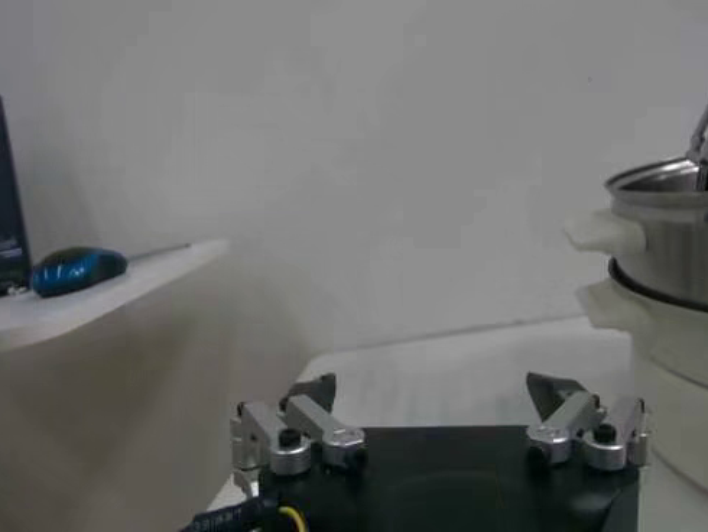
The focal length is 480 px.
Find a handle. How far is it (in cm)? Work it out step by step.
Position in the image: (603, 233)
Endpoints: (565, 233), (643, 233)
Size in pixels = 643 - 565 = 78 px
Real size ≈ 5.6 cm
Distance = focal length × real size / size in pixels = 480 × 5.6 / 78 = 34.5 cm
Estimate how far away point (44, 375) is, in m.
0.83
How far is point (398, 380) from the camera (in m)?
0.60
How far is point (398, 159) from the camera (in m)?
0.67
